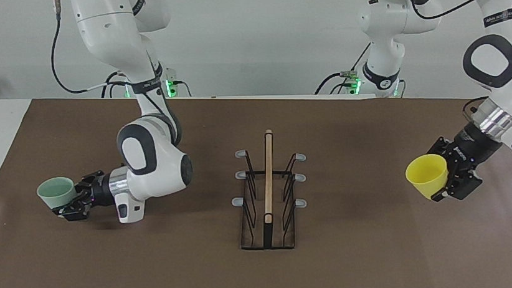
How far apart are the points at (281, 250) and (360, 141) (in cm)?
43.4
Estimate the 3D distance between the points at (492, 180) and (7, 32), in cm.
198.6
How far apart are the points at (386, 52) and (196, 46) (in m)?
0.95
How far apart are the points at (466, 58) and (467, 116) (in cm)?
54.8
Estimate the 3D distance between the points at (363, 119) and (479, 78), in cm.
49.8
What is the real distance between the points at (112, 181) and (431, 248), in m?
0.78
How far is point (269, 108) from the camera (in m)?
1.23
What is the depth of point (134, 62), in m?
0.81
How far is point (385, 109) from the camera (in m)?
1.22
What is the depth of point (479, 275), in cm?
91.3
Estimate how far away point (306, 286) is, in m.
0.89
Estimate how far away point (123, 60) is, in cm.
78.4
